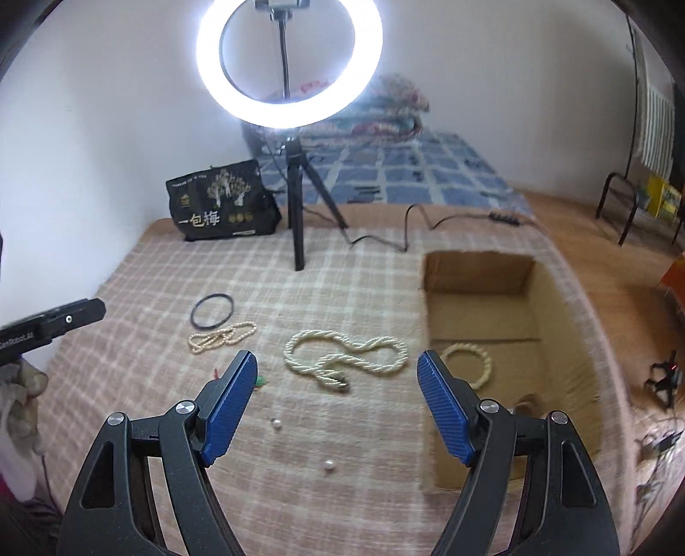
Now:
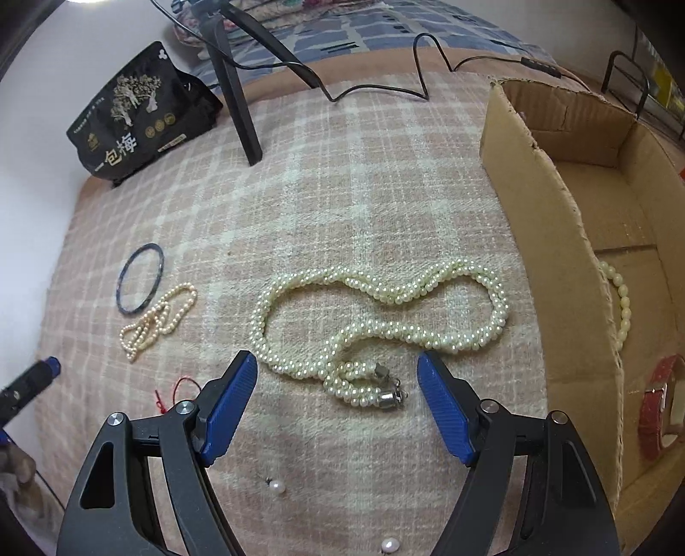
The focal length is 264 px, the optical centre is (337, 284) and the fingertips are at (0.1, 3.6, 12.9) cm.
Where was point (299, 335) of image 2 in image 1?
[308, 356]
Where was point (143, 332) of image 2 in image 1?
[211, 340]
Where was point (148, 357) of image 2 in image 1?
[211, 354]
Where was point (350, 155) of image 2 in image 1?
[352, 280]
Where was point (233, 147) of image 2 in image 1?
[288, 255]
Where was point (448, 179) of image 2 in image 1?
[397, 301]
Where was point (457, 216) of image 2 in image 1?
[394, 319]
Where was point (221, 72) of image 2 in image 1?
[292, 203]
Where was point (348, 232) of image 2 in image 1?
[341, 318]
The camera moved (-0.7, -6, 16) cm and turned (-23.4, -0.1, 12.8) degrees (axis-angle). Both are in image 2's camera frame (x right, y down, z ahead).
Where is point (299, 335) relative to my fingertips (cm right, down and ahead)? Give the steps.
Match in image 1: (308, 356)
Lens distortion: small
Corrected for the turn = (308, 356) rotated by (23.4, 0.1, -12.8) degrees = (314, 252)
Disparity in y = 252 - 335 = -83 px
Pixels from centre = 252 - 284 = -32 px
Depth = (focal length * move down - pixels from centre * move ahead) / disparity = (264 * (-6) - (-32) * 16) / (-83) = (-1584 - (-512)) / (-83) = -1072 / (-83) = 12.9 cm
Right of the camera = (x - centre x) * depth / focal length = (299 - 337) * 12.9 / 264 = -1.9 cm
Down from the camera = (y - centre y) * depth / focal length = (335 - 284) * 12.9 / 264 = 2.5 cm
Offset = (right, down, depth) - fingertips = (-1.9, 2.5, 12.9) - (0.1, 3.6, 12.9) = (-2.0, -1.1, 0.0) cm
Between the fingers? maybe
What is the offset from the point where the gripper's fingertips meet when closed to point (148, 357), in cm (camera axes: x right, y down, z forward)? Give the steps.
Match in image 1: (211, 354)
Lens distortion: significant, but it mostly cancels in the depth
Corrected for the turn = (211, 354) rotated by (23.4, 0.1, -12.8) degrees = (223, 270)
Disparity in y = 270 - 357 = -87 px
Pixels from centre = 270 - 284 = -14 px
Depth = (focal length * move down - pixels from centre * move ahead) / disparity = (264 * (-6) - (-14) * 16) / (-87) = (-1584 - (-224)) / (-87) = -1360 / (-87) = 15.6 cm
Right of the camera ~ -14.3 cm
Down from the camera ~ 5.6 cm
Offset = (right, down, depth) - fingertips = (-14.3, 5.6, 15.6) - (0.1, 3.6, 12.9) = (-14.4, 2.0, 2.7) cm
Between the fingers? no
